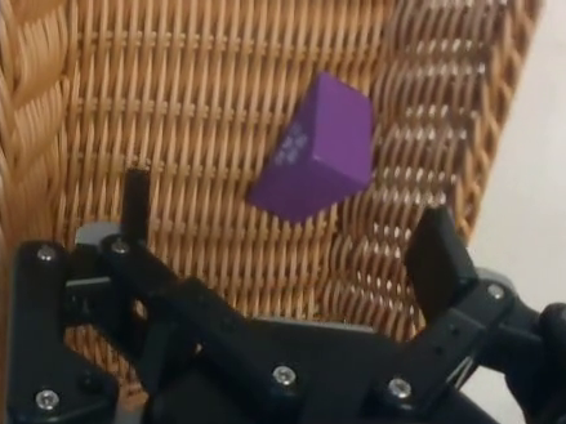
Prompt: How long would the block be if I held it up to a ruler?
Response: 2 in.

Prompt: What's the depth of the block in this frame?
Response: 12 in.

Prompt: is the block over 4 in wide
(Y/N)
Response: N.

